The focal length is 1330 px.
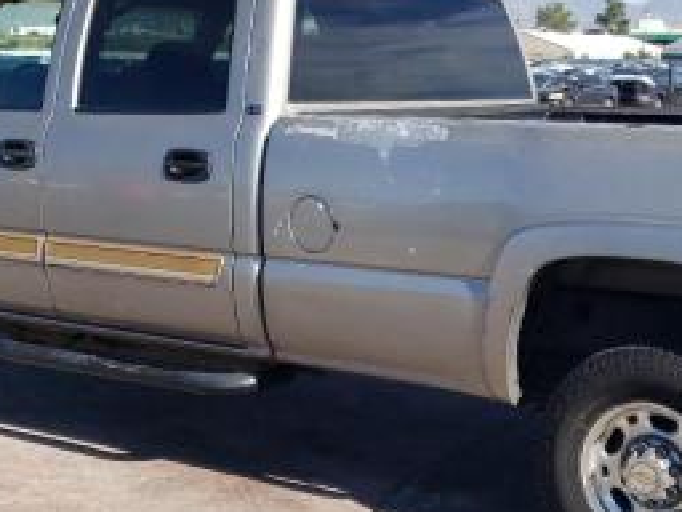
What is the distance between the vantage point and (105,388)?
22.5ft

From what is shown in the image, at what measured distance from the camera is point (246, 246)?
480cm

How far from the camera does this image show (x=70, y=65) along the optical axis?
5.51 meters

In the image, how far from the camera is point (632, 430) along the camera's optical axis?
4.05m

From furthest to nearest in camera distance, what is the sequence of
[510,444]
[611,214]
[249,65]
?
[510,444] > [249,65] > [611,214]

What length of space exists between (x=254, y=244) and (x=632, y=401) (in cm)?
151

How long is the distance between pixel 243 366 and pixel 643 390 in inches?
66.1

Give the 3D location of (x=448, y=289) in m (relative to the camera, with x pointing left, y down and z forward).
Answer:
(-0.35, 0.11, 4.30)

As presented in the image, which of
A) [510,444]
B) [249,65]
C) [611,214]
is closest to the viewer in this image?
[611,214]

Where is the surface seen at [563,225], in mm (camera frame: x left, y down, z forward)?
(-672, -93, 3974)

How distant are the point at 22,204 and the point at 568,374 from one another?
8.23 ft

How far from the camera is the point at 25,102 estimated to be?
224 inches

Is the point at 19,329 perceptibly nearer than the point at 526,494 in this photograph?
No

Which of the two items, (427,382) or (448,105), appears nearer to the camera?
(427,382)

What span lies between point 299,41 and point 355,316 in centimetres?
108

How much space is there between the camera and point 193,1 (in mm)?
5170

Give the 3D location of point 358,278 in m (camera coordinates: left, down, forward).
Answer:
(-0.06, 0.08, 4.52)

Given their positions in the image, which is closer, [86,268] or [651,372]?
[651,372]

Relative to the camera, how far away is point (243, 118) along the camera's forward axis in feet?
15.7

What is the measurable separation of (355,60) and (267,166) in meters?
0.70

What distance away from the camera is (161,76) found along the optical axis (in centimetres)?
521

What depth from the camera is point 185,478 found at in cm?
536

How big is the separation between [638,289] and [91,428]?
297 cm
